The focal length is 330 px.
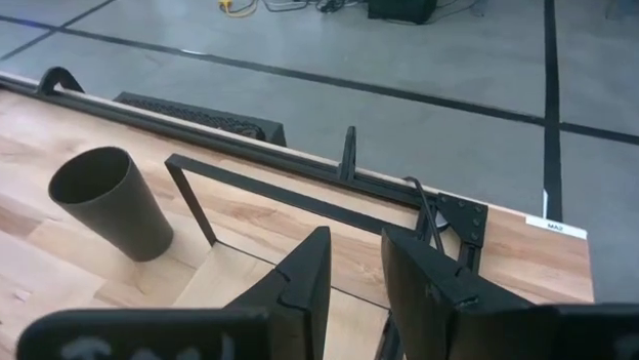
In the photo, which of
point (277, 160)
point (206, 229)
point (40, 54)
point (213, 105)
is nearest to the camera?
point (206, 229)

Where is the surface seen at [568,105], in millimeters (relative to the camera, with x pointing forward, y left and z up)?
(1839, -1411, 423)

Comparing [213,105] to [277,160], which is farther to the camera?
[213,105]

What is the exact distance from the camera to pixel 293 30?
2587 millimetres

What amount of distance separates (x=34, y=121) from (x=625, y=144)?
2.289m

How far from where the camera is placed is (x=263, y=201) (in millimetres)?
458

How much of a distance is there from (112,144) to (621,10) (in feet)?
11.504

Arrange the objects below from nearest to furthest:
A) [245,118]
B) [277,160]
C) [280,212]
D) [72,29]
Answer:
[280,212] → [277,160] → [245,118] → [72,29]

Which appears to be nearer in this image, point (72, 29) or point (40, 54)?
point (40, 54)

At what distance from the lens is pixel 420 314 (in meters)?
0.073

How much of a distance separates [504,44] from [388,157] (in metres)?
1.408

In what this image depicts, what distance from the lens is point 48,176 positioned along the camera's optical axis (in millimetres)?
509

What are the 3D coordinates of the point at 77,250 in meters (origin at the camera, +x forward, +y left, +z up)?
(0.424, 0.310, -0.091)

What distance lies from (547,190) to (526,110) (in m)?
0.578

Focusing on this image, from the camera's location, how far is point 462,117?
1821 mm

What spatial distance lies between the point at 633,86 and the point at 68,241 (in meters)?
2.698

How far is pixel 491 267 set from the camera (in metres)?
0.376

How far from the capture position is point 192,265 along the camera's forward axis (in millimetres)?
403

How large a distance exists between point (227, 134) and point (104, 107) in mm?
255

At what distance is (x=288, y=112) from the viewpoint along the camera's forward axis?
6.364 feet

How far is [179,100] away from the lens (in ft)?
6.870

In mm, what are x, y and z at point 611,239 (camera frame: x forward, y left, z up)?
(1302, -1174, -238)

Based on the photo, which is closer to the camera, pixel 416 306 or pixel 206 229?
pixel 416 306
